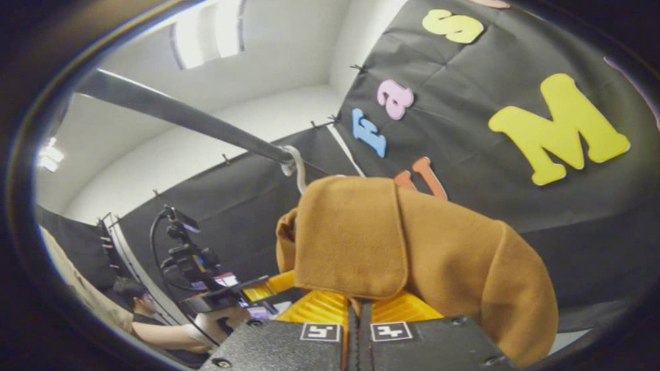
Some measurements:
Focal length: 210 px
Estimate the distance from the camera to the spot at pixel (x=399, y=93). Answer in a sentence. Measured from the camera, the spot at pixel (x=399, y=93) is 69.4 centimeters away.
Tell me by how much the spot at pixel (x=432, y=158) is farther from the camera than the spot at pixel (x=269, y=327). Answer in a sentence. The distance from the camera to the spot at pixel (x=432, y=158) exceeds that to the spot at pixel (x=269, y=327) by 64.2 centimeters.
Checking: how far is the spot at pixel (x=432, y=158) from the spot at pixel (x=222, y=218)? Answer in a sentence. The spot at pixel (x=432, y=158) and the spot at pixel (x=222, y=218) sit about 119.3 centimeters from each other.
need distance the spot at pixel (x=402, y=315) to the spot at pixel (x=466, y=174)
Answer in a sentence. A string stretched from the spot at pixel (x=402, y=315) to the spot at pixel (x=466, y=174) would measure 66.4 centimeters.
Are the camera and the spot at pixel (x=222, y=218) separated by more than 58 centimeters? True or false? true
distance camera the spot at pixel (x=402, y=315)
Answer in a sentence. As far as I can tell, the spot at pixel (x=402, y=315) is 7.3 centimeters from the camera.
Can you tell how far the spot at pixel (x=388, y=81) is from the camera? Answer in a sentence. The spot at pixel (x=388, y=81) appears at a camera distance of 70.8 centimeters.
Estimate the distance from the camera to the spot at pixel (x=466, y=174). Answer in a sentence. The camera is separated from the spot at pixel (x=466, y=174) by 57.2 centimeters.
